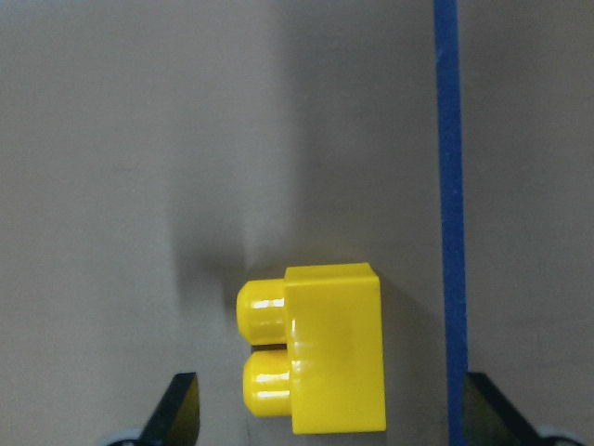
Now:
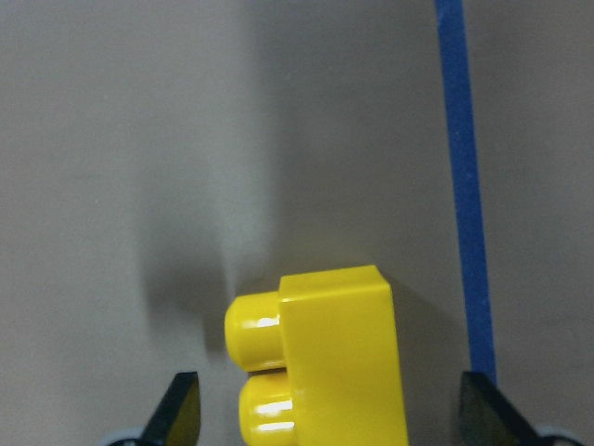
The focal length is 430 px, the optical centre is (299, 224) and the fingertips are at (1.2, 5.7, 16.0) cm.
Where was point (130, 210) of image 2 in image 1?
[162, 201]
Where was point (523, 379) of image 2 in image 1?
[492, 373]
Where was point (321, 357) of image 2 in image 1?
[316, 337]
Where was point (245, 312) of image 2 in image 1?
[255, 294]
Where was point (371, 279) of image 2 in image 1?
[364, 274]
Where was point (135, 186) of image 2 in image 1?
[168, 180]
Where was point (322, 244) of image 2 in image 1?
[324, 242]
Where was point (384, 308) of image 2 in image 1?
[373, 300]
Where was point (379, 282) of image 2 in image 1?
[370, 277]
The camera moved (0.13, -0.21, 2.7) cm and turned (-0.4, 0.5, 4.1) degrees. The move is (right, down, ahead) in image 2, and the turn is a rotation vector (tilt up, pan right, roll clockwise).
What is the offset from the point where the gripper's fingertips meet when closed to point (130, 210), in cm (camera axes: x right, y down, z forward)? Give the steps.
In image 1: (162, 201)
Lens distortion: small
With the camera's turn undone = (162, 201) rotated by (0.4, -0.5, -4.1) degrees = (156, 208)
Shift in x = 156 - 130 = 26 px
Pixels from centre = 156 - 299 = -143 px
Depth = (focal length * move right - pixels from centre * move ahead) / shift = (430 * 0.13 - (-143) * 2.7) / 26 = (55.9 - (-386.1)) / 26 = 442 / 26 = 17.0 cm
Right of the camera = (x - centre x) * depth / focal length = (130 - 299) * 17.0 / 430 = -6.7 cm
Down from the camera = (y - centre y) * depth / focal length = (210 - 224) * 17.0 / 430 = -0.6 cm
Offset = (right, down, depth) - fingertips = (-6.7, -0.6, 17.0) - (1.2, 5.7, 16.0) = (-7.9, -6.3, 1.0) cm
Between the fingers? no
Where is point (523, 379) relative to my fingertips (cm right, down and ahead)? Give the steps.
In image 1: (492, 373)
Lens distortion: small
With the camera's turn undone = (492, 373) rotated by (0.4, -0.5, -4.1) degrees = (497, 355)
Shift in x = 497 - 523 = -26 px
Pixels from centre = 497 - 299 = 198 px
Depth = (focal length * move right - pixels from centre * move ahead) / shift = (430 * 0.13 - 198 * 2.7) / (-26) = (55.9 - 534.6) / (-26) = -478.7 / (-26) = 18.4 cm
Right of the camera = (x - centre x) * depth / focal length = (523 - 299) * 18.4 / 430 = 9.6 cm
Down from the camera = (y - centre y) * depth / focal length = (379 - 224) * 18.4 / 430 = 6.6 cm
Offset = (right, down, depth) - fingertips = (9.6, 6.6, 18.4) - (1.2, 5.7, 16.0) = (8.4, 0.9, 2.4) cm
Between the fingers? no
